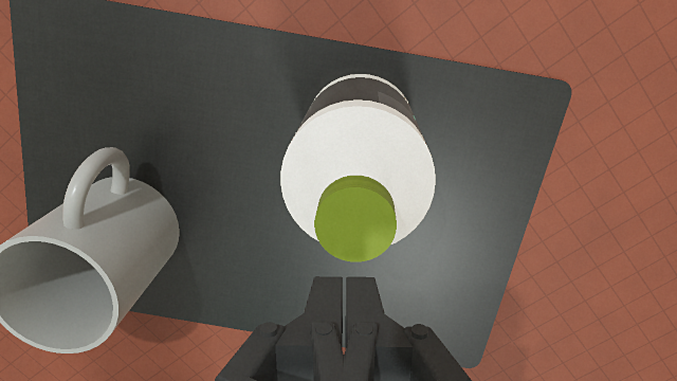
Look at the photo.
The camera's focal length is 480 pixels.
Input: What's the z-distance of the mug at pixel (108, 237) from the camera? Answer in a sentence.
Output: In this image, the depth of the mug at pixel (108, 237) is roughly 26.9 centimeters.
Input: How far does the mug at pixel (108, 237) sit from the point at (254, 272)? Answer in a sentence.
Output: As the crow flies, the point at (254, 272) to the mug at pixel (108, 237) is 11.3 centimeters.
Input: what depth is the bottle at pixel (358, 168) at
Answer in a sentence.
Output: Seen from the camera, the bottle at pixel (358, 168) lies at a depth of 18.6 centimeters.
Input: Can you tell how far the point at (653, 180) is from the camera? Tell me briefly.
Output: The depth at the point at (653, 180) is 31.4 centimeters.
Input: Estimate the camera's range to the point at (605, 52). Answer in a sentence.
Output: In this image, the depth of the point at (605, 52) is roughly 28.7 centimeters.
